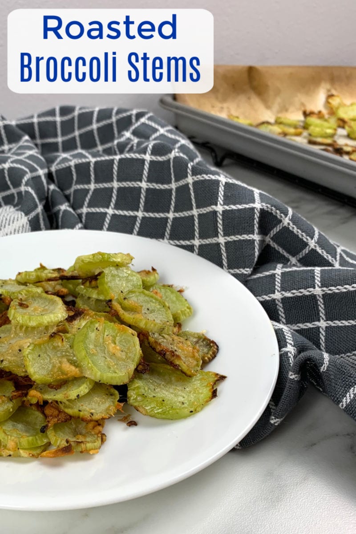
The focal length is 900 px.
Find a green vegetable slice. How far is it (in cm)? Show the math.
Position in the image: (171, 392)
Endpoints: (127, 394), (215, 390)
Size in the image = √((215 - 127)² + (394 - 390)²) = 88 px
Actual size ≈ 4.7 cm
Distance from the camera = focal length × actual size / size in the image = 900 × 4.7 / 88 = 48.1 cm
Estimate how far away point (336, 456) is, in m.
0.499
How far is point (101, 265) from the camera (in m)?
0.558
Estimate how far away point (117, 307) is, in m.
0.518
